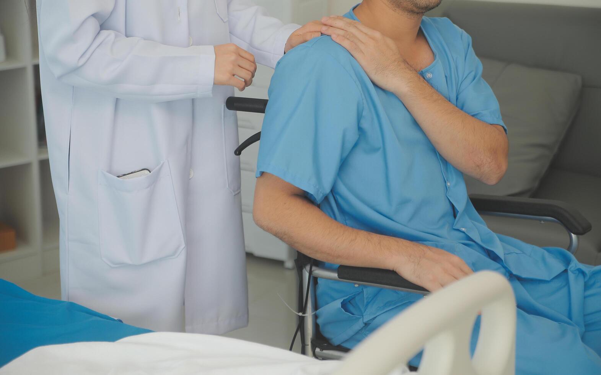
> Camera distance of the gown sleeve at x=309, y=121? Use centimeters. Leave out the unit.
160.1
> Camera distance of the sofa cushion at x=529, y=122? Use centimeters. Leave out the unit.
248.9
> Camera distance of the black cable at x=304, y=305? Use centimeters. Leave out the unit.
167.3
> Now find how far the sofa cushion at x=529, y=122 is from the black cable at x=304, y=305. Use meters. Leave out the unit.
1.086
